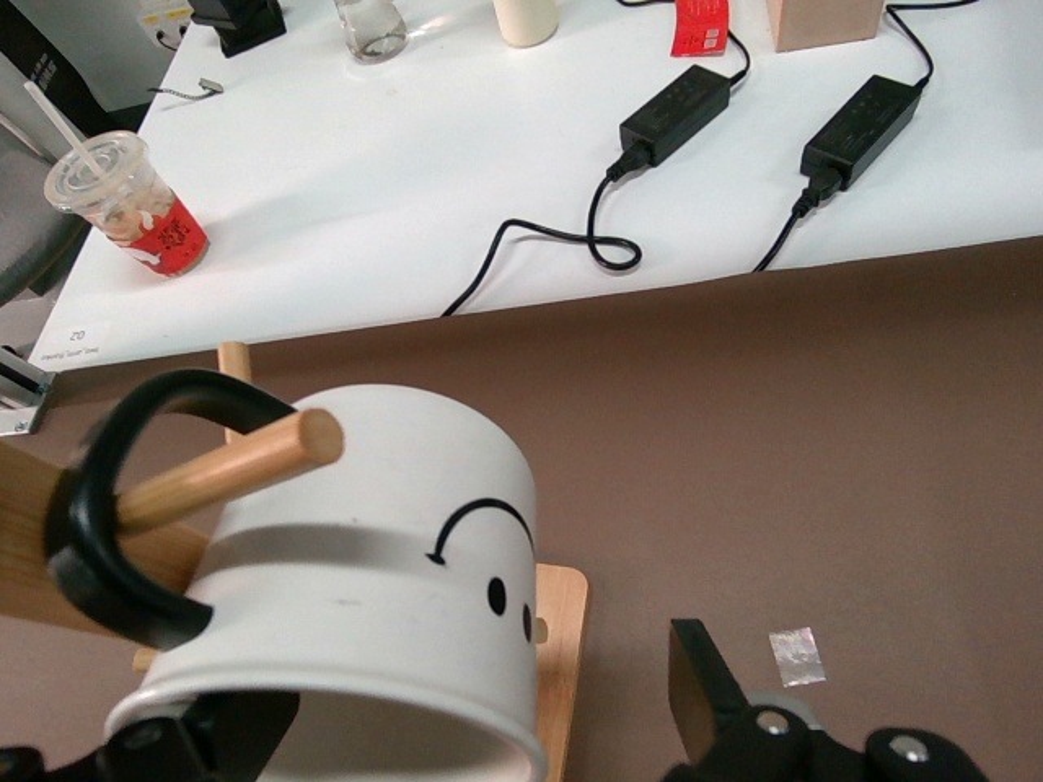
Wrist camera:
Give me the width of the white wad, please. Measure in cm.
Not visible
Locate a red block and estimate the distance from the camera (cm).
Not in the image
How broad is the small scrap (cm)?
Approximately 2.5 centimeters
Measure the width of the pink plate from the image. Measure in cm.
Not visible
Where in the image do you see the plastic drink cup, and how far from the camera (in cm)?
(124,202), 59.2 centimeters
